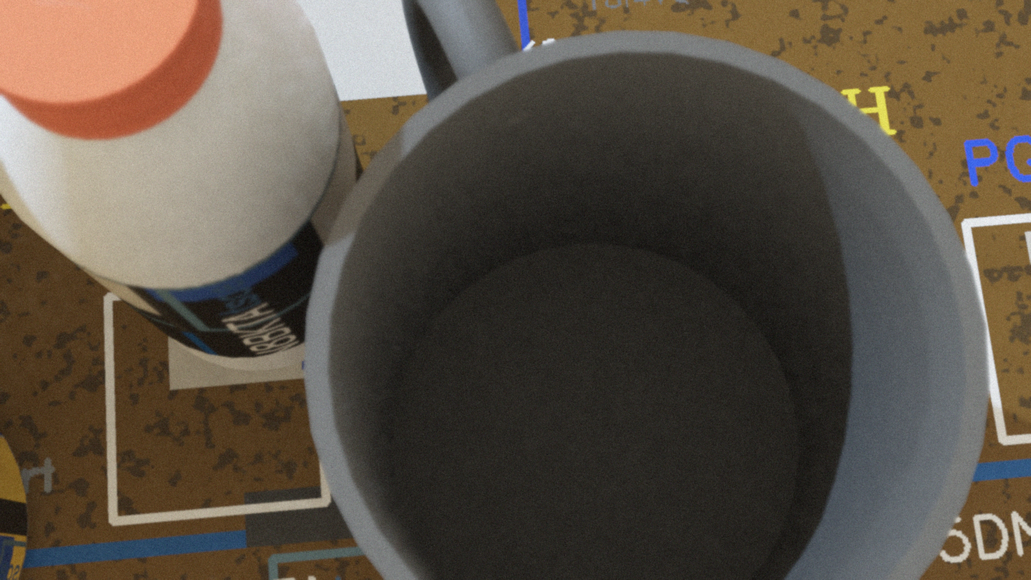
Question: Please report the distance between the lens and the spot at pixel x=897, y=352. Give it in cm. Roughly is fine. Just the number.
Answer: 20

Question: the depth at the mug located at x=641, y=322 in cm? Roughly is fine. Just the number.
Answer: 27

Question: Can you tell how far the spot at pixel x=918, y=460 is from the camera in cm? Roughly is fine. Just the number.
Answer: 18

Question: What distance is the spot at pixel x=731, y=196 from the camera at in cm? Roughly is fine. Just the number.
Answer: 22

